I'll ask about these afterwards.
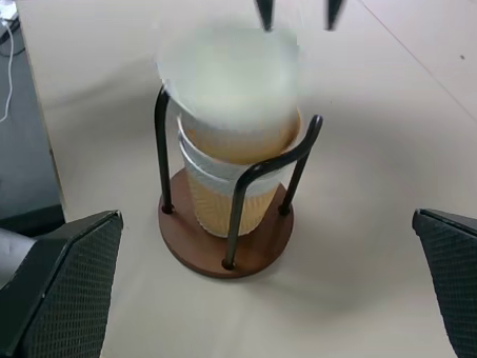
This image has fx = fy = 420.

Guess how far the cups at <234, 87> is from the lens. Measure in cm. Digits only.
19

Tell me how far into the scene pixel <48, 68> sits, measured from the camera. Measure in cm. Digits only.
40

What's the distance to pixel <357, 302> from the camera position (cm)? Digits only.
30

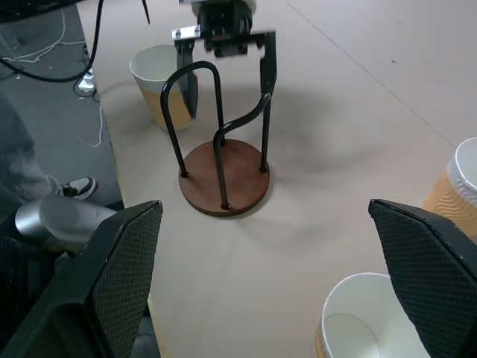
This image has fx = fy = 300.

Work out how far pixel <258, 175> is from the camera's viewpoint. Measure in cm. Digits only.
34

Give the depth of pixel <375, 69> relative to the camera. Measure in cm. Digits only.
46

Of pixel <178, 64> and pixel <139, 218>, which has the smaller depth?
pixel <139, 218>

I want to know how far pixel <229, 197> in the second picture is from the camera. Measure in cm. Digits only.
32

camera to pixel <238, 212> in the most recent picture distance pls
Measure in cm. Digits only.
32

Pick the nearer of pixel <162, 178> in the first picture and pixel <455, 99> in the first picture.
pixel <162, 178> in the first picture

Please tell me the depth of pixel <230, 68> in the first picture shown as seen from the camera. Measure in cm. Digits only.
19

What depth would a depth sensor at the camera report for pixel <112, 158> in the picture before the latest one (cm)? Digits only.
34

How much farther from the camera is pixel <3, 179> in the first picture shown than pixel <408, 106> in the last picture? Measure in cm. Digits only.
78

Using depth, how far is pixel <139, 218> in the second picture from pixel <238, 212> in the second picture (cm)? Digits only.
24

